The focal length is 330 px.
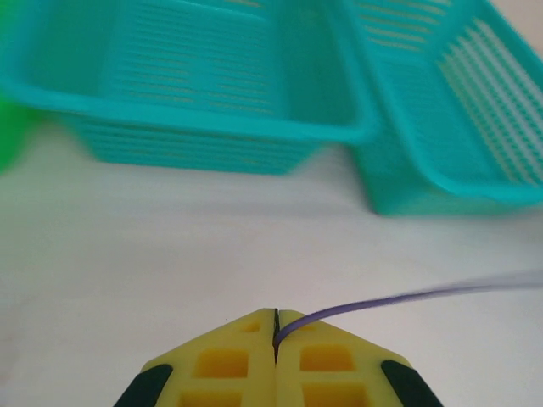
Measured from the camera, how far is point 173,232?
11.13 inches

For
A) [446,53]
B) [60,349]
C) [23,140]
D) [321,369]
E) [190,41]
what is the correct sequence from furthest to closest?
[446,53], [190,41], [23,140], [60,349], [321,369]

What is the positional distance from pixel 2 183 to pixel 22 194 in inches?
0.77

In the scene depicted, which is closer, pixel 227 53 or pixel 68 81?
pixel 68 81

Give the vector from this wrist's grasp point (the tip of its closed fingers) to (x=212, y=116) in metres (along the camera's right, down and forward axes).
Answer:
(-0.041, -0.092, 0.125)

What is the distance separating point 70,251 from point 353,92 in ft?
0.84

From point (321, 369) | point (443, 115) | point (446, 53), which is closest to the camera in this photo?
point (321, 369)

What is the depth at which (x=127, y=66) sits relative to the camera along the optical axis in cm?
36.4

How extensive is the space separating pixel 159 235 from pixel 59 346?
0.10 metres

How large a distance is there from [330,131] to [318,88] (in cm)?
10.2

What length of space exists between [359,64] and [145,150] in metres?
0.20

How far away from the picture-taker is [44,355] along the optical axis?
21.8 centimetres

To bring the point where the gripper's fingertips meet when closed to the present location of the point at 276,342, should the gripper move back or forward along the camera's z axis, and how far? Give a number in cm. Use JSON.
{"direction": "back", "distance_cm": 2.2}

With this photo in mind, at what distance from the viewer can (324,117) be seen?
0.30 meters

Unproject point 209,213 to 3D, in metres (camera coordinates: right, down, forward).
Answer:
(-0.056, 0.009, 0.300)

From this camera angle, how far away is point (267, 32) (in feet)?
1.50

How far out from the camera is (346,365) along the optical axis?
0.07 m

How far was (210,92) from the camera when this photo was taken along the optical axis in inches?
14.70

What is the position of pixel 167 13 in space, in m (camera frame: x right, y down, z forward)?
(-0.136, -0.246, 0.429)

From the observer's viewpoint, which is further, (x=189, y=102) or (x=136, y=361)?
(x=189, y=102)

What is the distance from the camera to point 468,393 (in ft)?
0.88

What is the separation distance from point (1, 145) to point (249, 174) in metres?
0.20

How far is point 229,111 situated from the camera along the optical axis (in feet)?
1.20

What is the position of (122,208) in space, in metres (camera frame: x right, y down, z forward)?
(-0.127, 0.004, 0.283)

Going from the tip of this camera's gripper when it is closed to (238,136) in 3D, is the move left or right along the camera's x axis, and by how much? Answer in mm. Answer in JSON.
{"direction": "left", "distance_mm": 26}

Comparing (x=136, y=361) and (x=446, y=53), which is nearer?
(x=136, y=361)

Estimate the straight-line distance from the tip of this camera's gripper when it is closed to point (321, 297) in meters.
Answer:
0.20
